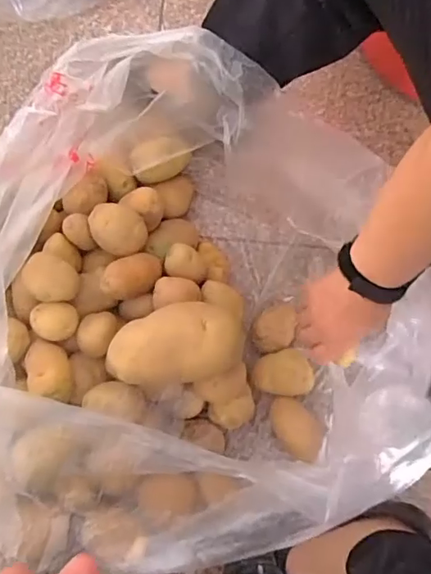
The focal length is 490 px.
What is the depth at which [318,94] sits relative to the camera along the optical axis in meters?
0.71

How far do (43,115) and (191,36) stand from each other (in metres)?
0.17

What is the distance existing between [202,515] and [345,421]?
0.20m

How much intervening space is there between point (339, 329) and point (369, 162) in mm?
199

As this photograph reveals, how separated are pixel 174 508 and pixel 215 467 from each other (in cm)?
12.6

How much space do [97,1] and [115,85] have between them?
1.125ft

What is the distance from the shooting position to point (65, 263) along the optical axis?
54.3cm

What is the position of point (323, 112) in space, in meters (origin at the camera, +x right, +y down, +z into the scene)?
(0.156, -0.254, 0.704)

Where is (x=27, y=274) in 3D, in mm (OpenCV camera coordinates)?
(-209, -14, 543)

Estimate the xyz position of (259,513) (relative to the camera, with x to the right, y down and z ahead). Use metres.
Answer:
(0.043, 0.223, 0.501)

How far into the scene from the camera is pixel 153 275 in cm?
55.1

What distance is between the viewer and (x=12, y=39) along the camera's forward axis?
721mm

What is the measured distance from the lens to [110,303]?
1.867 ft

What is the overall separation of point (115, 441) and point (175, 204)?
302mm

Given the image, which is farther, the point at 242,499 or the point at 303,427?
the point at 303,427

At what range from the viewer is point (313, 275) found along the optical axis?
2.198ft

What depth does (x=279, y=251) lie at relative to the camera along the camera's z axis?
669 millimetres

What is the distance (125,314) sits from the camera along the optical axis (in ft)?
1.92

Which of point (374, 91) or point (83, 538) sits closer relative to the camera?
point (83, 538)

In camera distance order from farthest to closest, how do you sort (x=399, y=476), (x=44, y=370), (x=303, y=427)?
(x=303, y=427)
(x=44, y=370)
(x=399, y=476)

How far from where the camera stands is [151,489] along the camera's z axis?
0.54 metres

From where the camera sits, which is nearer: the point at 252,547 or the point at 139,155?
the point at 252,547

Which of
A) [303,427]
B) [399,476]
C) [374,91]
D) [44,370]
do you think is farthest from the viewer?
[374,91]
